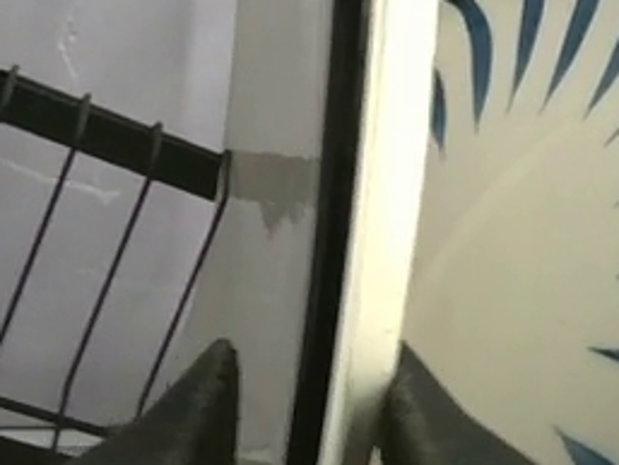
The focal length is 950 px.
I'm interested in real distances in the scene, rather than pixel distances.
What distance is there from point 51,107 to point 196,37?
13.3 centimetres

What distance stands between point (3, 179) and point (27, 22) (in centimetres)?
7.9

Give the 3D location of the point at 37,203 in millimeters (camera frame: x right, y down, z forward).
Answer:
(-121, -13, 422)

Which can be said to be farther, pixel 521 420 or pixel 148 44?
pixel 148 44

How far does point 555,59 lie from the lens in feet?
0.68

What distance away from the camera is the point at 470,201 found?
0.22m

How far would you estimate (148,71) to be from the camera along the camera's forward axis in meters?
0.39

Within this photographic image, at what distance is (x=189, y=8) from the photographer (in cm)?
37.8

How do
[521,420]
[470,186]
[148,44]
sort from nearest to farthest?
[521,420]
[470,186]
[148,44]

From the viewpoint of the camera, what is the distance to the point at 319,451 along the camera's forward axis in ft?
0.39

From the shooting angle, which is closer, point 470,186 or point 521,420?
point 521,420

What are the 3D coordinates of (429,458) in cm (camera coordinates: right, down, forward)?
(1.2, 2.2, 9.4)

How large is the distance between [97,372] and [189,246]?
0.303ft

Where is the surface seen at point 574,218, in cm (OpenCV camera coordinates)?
(5.2, -0.3, 18.5)

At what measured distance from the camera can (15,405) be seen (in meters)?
0.47

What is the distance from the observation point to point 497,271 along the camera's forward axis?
0.20 m

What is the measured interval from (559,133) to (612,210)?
0.03 meters

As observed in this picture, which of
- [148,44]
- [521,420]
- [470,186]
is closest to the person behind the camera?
[521,420]

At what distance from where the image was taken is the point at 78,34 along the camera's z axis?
37.0 centimetres

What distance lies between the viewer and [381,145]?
4.81 inches
